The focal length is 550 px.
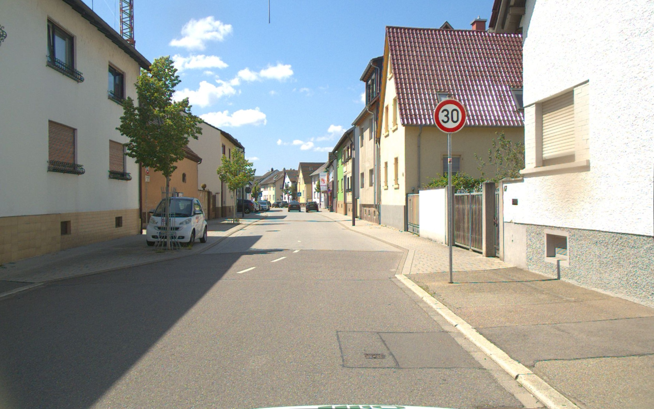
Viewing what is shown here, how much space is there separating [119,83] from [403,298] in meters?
17.5

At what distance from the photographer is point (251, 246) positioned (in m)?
17.8

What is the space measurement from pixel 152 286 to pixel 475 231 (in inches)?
361

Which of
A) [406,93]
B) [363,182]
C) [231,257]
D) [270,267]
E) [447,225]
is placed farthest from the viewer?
[363,182]

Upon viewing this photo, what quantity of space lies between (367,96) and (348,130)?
26.5 feet

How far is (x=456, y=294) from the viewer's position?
887cm

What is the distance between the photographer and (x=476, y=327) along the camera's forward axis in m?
6.72

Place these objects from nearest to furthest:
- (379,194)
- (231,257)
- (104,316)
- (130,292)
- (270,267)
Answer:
(104,316) → (130,292) → (270,267) → (231,257) → (379,194)

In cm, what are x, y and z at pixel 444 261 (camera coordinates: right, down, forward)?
(265, 136, 1299)

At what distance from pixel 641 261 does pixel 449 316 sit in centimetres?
279

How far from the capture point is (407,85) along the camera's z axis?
27.2m

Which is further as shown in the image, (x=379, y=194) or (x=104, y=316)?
(x=379, y=194)

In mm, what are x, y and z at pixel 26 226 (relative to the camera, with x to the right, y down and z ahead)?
(-7671, 610, 13792)

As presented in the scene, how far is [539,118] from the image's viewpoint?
1059 centimetres

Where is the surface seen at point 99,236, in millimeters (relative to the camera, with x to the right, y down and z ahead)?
(-7991, 1148, 18841)

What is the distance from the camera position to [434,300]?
8.50 metres

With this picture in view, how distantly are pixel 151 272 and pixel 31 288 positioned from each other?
249cm

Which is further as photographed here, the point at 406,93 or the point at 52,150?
the point at 406,93

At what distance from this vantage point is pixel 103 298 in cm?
892

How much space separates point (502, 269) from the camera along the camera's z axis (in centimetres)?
1144

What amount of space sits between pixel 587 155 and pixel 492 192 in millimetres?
4831

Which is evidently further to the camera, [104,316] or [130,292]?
[130,292]

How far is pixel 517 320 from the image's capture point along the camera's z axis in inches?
270
